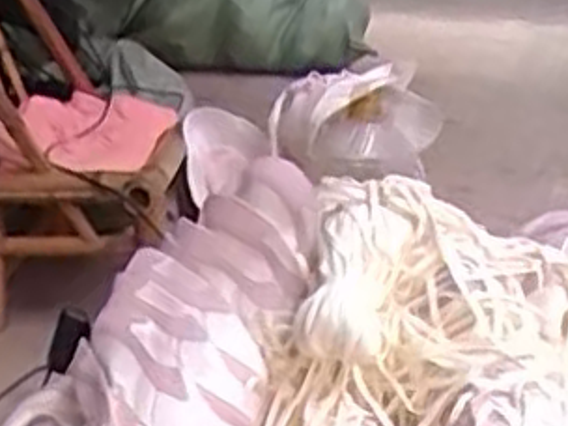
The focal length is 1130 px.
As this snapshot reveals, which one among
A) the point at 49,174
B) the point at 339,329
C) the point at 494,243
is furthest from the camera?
the point at 49,174

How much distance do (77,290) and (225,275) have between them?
21.32 inches

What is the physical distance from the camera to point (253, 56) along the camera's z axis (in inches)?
116.66

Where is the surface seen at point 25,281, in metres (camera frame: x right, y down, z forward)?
(-0.380, 0.100, 1.670)

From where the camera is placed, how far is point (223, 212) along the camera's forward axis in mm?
1145

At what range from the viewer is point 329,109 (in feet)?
5.563

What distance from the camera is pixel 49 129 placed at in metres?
1.796

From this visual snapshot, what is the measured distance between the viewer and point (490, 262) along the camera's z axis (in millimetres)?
1160

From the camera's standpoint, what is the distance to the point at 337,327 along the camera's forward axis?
1085mm

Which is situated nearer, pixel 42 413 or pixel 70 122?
pixel 42 413

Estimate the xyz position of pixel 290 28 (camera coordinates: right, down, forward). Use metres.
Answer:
(0.017, -0.472, 2.884)

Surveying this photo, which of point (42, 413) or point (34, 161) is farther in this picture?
point (34, 161)

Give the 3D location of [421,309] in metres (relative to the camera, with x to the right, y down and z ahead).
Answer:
(0.140, 0.098, 1.157)

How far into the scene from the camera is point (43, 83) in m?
1.867

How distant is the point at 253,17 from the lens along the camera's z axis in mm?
2943

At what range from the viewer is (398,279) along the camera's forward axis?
1.173 metres

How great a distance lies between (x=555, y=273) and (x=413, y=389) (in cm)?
20.3

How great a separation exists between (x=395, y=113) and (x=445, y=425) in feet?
2.220

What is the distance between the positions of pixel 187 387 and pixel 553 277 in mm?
409

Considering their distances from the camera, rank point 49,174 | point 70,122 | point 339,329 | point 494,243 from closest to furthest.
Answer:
point 339,329 < point 494,243 < point 49,174 < point 70,122

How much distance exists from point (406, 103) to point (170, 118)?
0.391m

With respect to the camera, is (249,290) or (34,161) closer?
(249,290)

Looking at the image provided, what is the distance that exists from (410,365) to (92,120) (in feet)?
2.869
